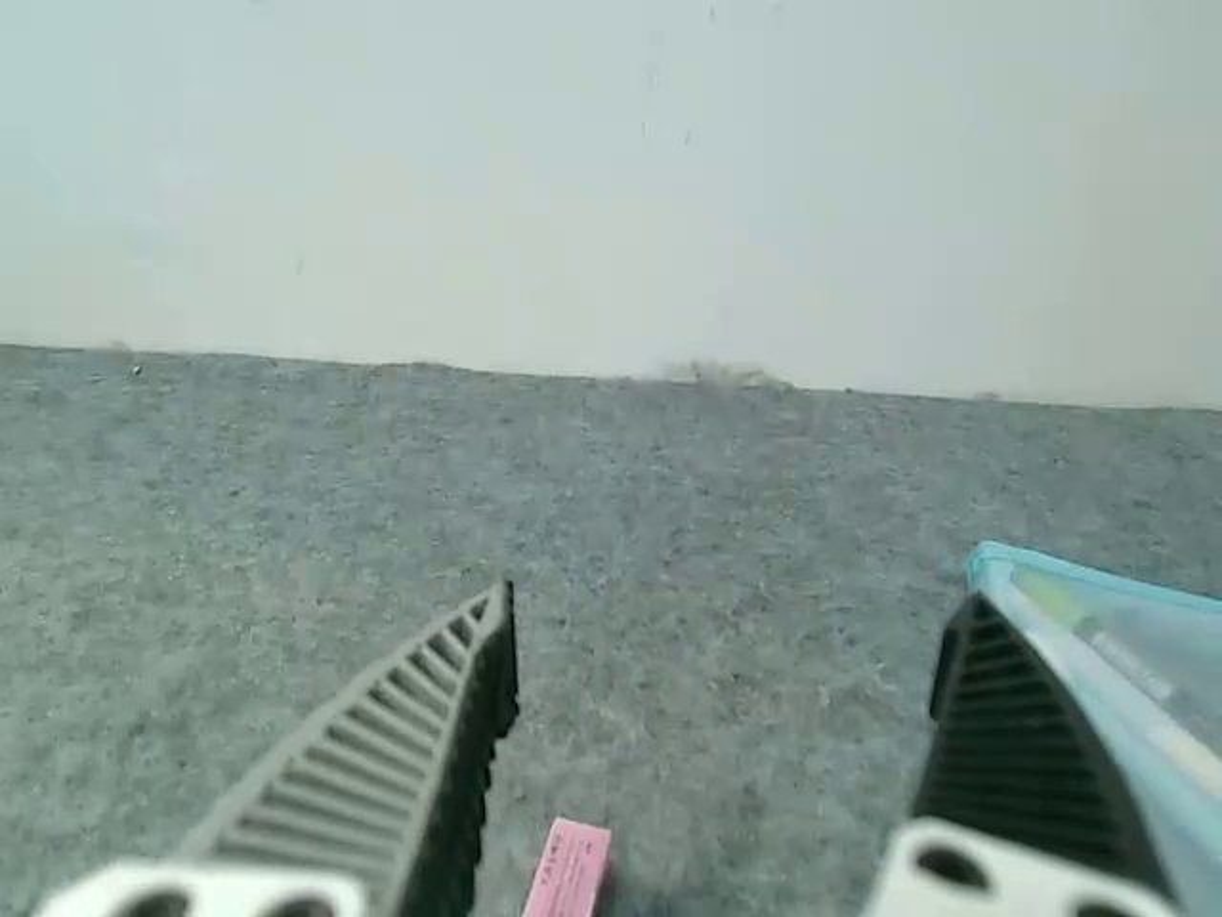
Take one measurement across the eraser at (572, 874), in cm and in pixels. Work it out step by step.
Real size: about 1.5 cm
Edges: (538, 864), (602, 884)
Size in the image = sqrt((602 - 538)^2 + (884 - 864)^2) = 67 px
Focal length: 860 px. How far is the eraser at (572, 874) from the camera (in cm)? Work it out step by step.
Distance from the camera = focal length * real size / size in the image = 860 * 1.5 / 67 = 19.3 cm
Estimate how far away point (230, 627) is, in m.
0.28
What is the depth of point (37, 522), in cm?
31.9
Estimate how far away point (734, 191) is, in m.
0.43
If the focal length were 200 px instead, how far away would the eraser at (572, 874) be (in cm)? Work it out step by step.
Distance from the camera = focal length * real size / size in the image = 200 * 1.5 / 67 = 4.5 cm
